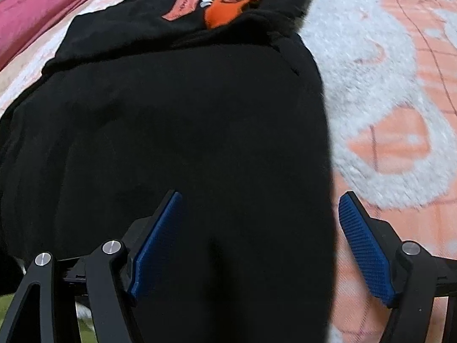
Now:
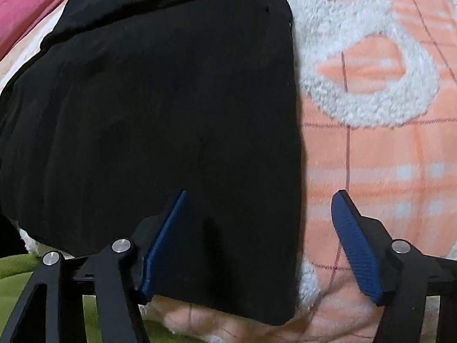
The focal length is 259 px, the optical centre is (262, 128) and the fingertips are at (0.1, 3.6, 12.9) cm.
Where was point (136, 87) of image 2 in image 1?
[157, 149]
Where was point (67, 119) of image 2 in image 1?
[78, 171]
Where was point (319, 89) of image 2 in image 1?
[351, 168]
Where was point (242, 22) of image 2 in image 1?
[269, 84]
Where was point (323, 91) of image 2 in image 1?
[355, 171]
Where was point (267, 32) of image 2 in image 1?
[299, 102]
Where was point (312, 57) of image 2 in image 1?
[343, 131]
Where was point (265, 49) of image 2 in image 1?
[296, 119]
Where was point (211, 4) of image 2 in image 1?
[232, 54]
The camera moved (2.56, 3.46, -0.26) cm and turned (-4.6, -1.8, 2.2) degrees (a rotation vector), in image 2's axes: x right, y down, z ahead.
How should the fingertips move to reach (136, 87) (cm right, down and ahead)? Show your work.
Match in image 1: (157, 149)
Lens distortion: too large to triangulate
Depth ≈ 17.4 cm
Right of the camera ≈ -9.3 cm
Down from the camera ≈ -3.1 cm
Offset = (right, down, depth) - fingertips = (-9.3, -3.1, 17.4) - (0.1, 3.6, 12.9) = (-9.4, -6.7, 4.5) cm
Would closing now pinch that exact spot? no
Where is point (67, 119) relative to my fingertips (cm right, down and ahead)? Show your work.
Match in image 1: (78, 171)
Lens distortion: too large to triangulate
Depth ≈ 17.3 cm
Right of the camera ≈ -16.4 cm
Down from the camera ≈ -0.8 cm
Offset = (right, down, depth) - fingertips = (-16.4, -0.8, 17.3) - (0.1, 3.6, 12.9) = (-16.5, -4.4, 4.4) cm
Would closing now pinch that exact spot? no
